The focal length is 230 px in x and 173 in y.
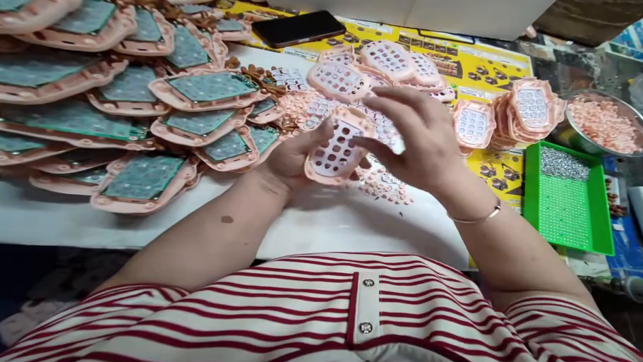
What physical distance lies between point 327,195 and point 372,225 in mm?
88

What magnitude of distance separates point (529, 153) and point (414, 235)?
12.19 inches

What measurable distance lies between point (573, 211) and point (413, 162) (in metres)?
0.41

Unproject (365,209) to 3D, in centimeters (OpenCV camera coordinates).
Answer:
(6.6, 5.7, 33.3)

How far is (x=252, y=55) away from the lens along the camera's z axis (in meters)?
0.44

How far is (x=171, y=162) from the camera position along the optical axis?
1.056ft

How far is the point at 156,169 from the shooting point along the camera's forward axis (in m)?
0.32

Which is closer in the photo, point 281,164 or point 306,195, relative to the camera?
point 281,164

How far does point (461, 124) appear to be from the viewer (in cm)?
32.4

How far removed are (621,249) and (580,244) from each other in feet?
0.39

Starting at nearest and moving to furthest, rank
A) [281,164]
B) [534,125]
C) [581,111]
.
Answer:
1. [281,164]
2. [534,125]
3. [581,111]

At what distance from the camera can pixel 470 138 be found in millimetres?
316

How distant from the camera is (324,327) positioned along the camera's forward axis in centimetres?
18.5

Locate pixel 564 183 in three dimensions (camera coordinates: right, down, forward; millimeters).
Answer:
(456, 7, 334)

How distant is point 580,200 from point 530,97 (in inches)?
10.91

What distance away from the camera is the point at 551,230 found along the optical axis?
308 millimetres

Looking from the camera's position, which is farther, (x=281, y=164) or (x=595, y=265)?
(x=595, y=265)

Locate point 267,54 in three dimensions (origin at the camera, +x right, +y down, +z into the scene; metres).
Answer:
(-0.091, -0.297, 0.437)

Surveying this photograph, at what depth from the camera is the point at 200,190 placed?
1.161 ft

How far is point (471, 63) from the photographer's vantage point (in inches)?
17.47

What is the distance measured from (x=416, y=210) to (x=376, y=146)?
190 millimetres

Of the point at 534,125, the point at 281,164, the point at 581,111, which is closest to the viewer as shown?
the point at 281,164

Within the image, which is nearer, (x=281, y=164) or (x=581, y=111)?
(x=281, y=164)
